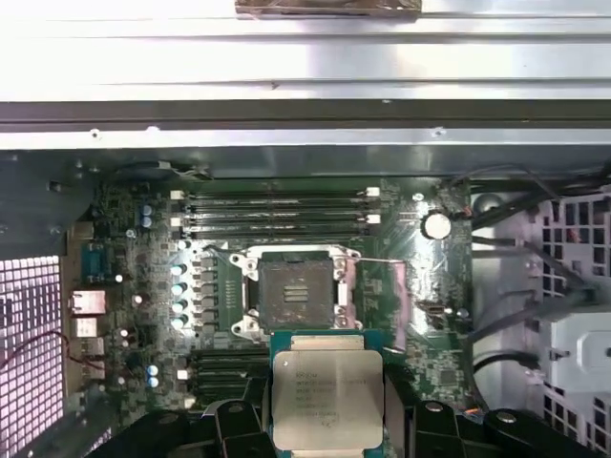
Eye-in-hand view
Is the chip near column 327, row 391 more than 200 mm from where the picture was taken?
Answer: Nope
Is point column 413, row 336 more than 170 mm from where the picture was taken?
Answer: Yep
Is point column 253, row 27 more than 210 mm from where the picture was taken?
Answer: Nope
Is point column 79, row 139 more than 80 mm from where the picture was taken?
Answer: Yep
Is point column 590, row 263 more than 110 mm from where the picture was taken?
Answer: Yep
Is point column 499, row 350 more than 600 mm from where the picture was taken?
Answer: Nope
